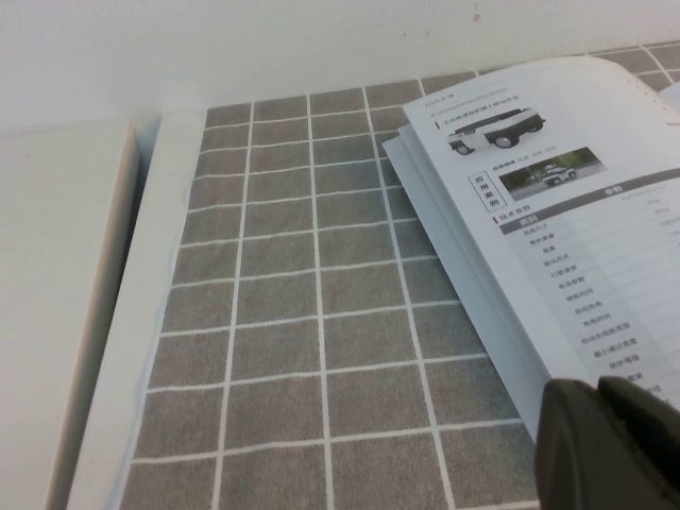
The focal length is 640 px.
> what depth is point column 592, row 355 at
About 288 millimetres.
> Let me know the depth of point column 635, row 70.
About 560 millimetres.
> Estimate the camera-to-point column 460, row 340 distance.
About 335 millimetres.
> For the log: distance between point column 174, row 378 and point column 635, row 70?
About 469 millimetres.
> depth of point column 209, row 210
About 460 millimetres.
